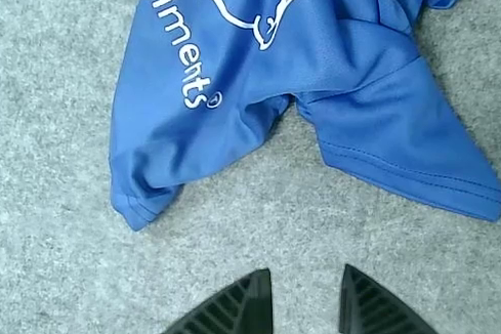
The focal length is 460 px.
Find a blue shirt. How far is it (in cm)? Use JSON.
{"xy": [309, 78], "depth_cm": 23.7}
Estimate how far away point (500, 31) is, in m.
0.26
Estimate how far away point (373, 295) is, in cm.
11.9
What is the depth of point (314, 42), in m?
0.23
